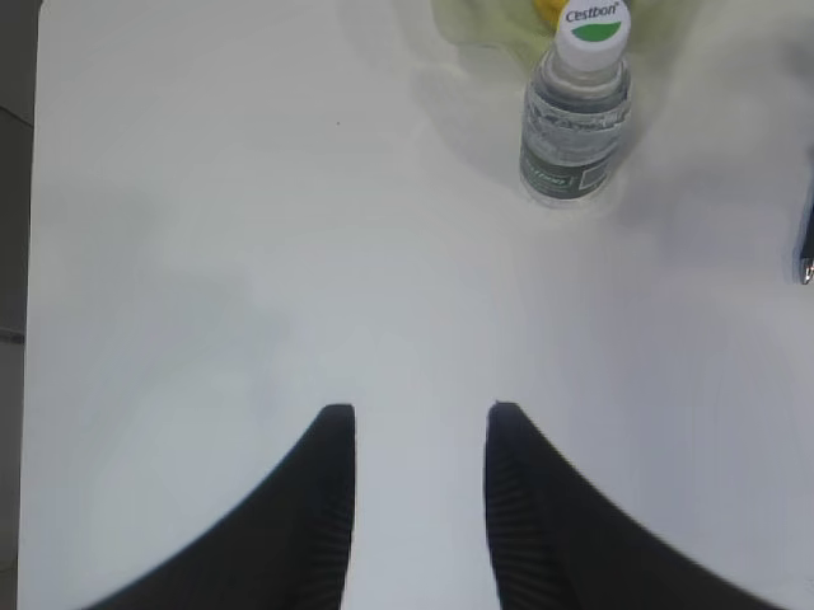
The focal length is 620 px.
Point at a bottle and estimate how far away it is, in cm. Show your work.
Pixel: (578, 92)
Endpoints: (525, 99), (629, 106)
Size in pixels = √((629 − 525)² + (106 − 99)²) = 104 px
True size ≈ 5.5 cm
Distance = focal length × true size / size in pixels = 620 × 5.5 / 104 = 32.8 cm
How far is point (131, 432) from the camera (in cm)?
45.9
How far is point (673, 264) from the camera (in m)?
0.423
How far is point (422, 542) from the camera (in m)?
0.408
